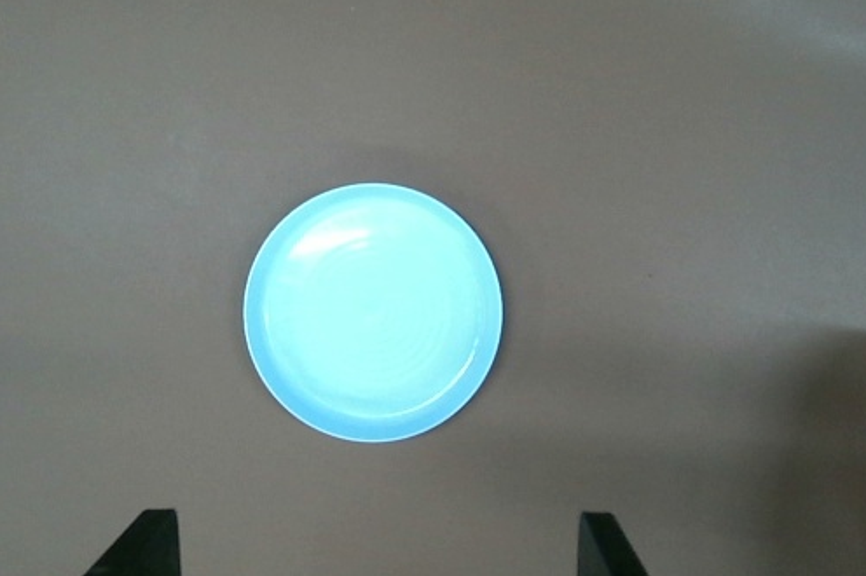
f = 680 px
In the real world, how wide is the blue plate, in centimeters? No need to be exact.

19

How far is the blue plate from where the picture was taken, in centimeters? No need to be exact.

50

